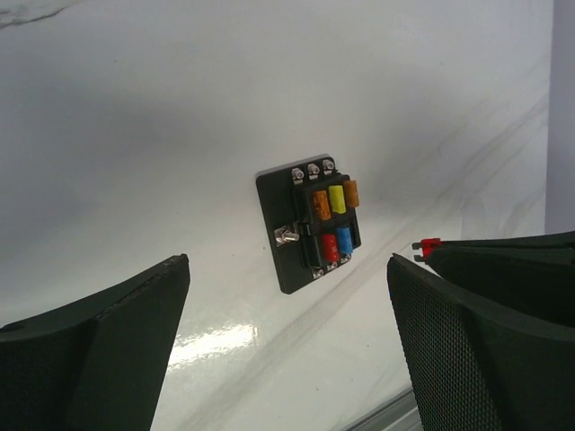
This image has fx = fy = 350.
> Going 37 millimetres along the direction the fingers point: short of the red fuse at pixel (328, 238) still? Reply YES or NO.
YES
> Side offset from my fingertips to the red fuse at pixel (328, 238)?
right: 0.033 metres
